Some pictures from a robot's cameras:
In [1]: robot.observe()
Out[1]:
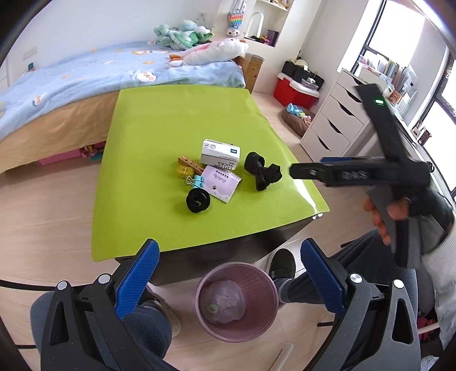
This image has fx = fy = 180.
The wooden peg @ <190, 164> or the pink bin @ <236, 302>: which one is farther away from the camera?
The pink bin
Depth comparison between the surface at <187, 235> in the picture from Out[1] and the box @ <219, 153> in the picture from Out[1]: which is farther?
The box @ <219, 153> in the picture from Out[1]
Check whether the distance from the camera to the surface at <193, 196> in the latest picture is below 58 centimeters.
Yep
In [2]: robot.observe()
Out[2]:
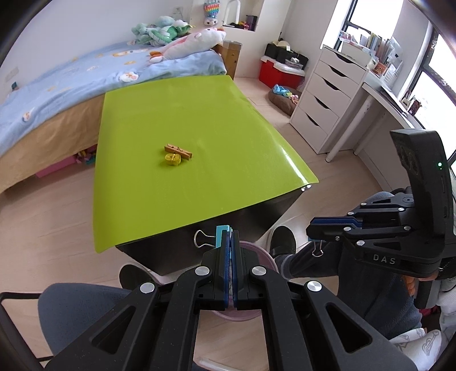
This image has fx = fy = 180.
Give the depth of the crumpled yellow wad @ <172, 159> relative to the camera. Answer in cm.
Around 30.8 centimeters
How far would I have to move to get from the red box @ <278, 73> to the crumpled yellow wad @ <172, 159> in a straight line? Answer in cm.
Around 165.0 centimeters
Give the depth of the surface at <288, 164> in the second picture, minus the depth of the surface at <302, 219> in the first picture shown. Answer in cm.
5.9 centimeters
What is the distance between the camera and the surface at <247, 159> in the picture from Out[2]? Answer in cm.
Around 36.1 centimeters
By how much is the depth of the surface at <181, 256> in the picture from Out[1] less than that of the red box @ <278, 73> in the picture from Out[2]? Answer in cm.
111.7 centimeters
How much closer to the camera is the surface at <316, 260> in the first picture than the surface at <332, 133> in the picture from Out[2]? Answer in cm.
82.1 centimeters
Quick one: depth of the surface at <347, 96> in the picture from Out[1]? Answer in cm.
Around 74.4 centimeters
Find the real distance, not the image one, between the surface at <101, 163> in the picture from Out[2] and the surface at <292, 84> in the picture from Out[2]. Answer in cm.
Around 185.2 centimeters
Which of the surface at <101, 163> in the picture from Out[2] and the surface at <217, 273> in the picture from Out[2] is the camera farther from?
The surface at <101, 163> in the picture from Out[2]
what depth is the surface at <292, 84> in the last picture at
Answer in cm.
Around 149.5 centimeters
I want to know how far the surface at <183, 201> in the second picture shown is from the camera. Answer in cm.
Around 28.0 centimeters
